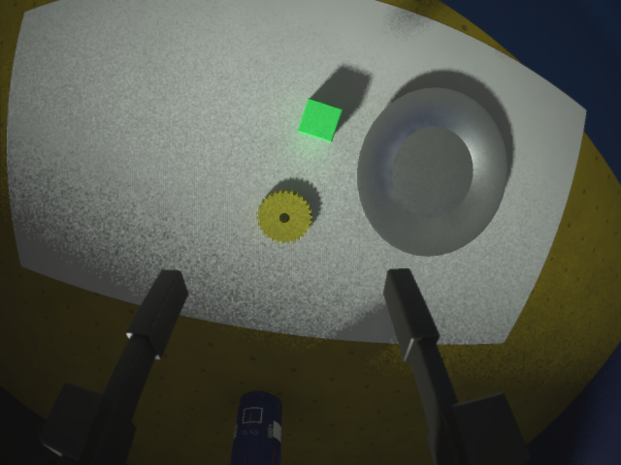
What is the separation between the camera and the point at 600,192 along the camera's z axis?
0.239 meters

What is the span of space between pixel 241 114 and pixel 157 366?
0.991 feet

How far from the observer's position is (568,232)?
0.255 meters

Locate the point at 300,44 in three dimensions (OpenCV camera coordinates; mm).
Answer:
(-8, -143, 187)

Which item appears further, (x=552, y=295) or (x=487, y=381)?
(x=487, y=381)

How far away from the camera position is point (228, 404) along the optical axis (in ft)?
1.050

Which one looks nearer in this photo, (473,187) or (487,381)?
(473,187)

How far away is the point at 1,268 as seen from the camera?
0.788 ft

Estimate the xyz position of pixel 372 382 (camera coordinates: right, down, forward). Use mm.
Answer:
(75, 181, 313)

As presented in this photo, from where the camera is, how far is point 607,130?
0.943 m

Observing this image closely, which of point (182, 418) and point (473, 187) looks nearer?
point (473, 187)

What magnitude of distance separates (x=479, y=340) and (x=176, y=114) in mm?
405

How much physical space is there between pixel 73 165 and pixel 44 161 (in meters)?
0.047

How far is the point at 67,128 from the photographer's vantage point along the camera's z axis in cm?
19.3

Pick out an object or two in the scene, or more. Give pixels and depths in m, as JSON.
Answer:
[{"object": "gear", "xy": [289, 207], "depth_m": 0.224}, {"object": "can", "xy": [257, 430], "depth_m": 0.251}, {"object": "cube", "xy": [319, 120], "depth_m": 0.186}, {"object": "plate", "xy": [432, 171], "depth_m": 0.222}]

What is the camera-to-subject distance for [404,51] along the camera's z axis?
0.190 meters

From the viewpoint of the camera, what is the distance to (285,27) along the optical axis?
0.181 metres

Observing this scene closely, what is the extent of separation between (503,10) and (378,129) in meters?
1.289
